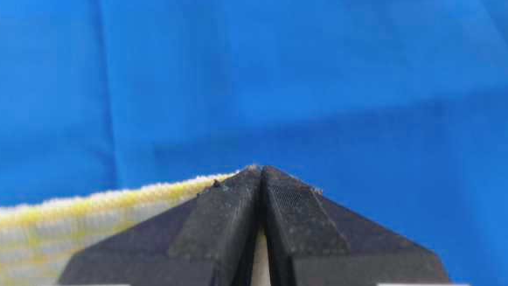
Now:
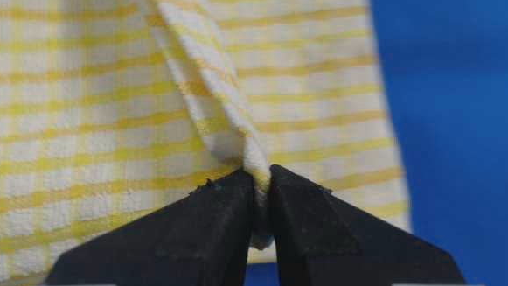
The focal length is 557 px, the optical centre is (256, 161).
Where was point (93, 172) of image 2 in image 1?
out of view
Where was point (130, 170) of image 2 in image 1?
out of view
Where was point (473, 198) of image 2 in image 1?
out of view
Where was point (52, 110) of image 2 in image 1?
out of view
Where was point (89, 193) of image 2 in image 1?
out of view
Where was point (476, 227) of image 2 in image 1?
out of view
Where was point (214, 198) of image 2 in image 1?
on the gripper
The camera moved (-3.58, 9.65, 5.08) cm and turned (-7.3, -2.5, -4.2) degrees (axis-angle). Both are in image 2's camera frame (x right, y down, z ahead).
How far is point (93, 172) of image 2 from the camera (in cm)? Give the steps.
Same point in image 1: out of view, so can't triangulate
Depth by eye: about 20.7 cm
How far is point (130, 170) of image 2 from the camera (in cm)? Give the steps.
Same point in image 1: out of view, so can't triangulate
Depth by eye: about 20.7 cm
